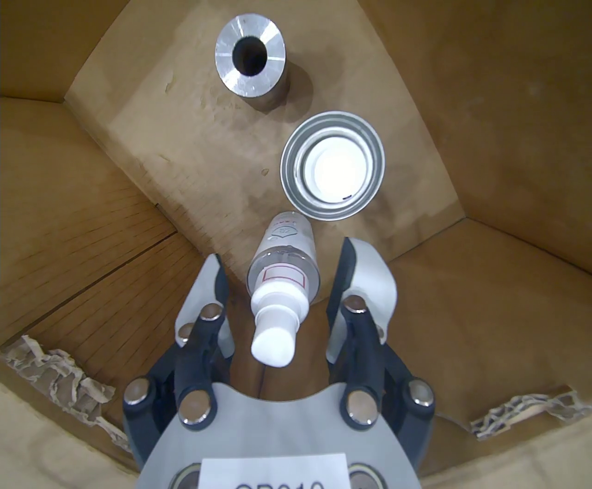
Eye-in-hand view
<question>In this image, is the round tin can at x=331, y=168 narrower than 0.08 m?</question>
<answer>yes</answer>
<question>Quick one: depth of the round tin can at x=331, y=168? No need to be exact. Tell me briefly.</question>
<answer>Around 0.13 m.</answer>
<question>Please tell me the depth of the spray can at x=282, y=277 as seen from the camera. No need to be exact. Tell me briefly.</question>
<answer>Maybe 0.09 m.</answer>
